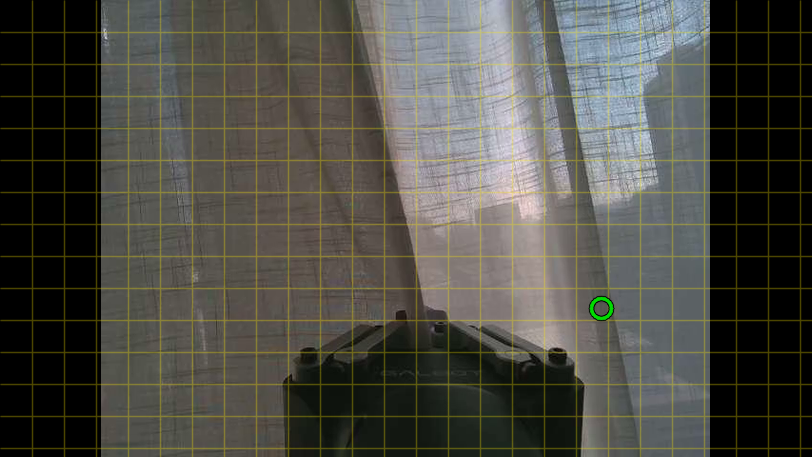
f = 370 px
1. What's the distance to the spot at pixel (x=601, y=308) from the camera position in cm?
27.1
